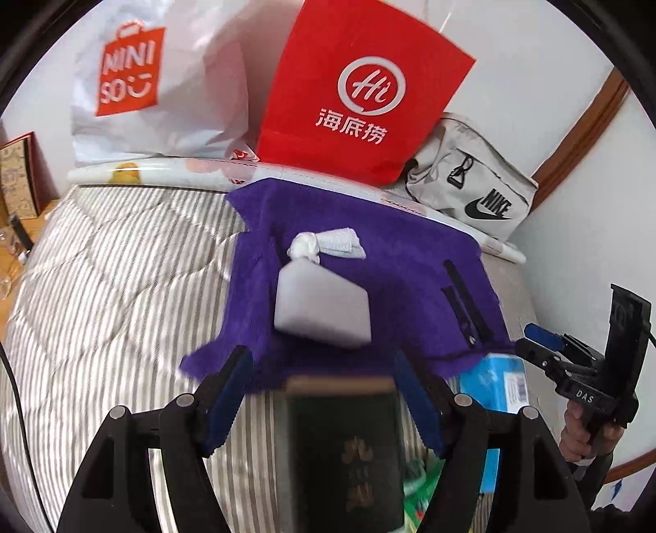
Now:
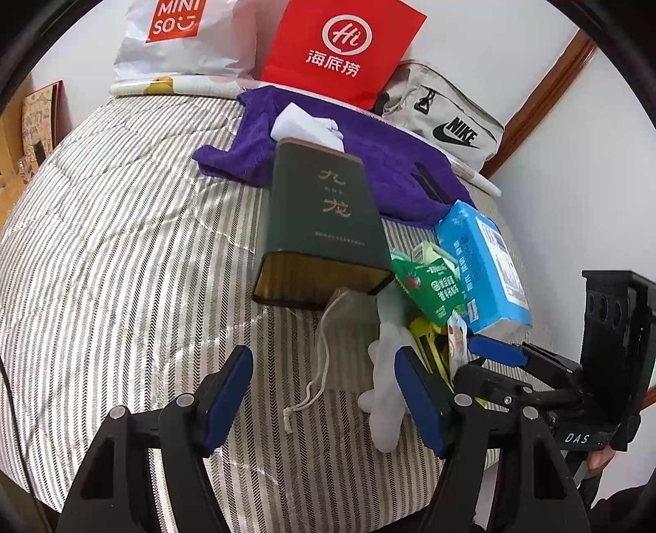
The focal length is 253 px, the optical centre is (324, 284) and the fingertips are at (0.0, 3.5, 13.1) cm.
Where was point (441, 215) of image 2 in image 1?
[470, 365]
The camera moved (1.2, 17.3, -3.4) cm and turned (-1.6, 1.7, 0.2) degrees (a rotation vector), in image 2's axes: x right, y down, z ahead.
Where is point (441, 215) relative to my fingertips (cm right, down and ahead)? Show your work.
Same point in image 1: (470, 365)
Lens distortion: too large to triangulate
Depth ≈ 28.1 cm
Right of the camera ≈ 14.6 cm
Down from the camera ≈ -8.7 cm
Offset = (right, down, depth) - fingertips = (14.6, -8.7, 28.1) - (0.0, 3.5, 13.1) = (14.6, -12.2, 15.0) cm
If I closed now, would that point be between the fingertips? no
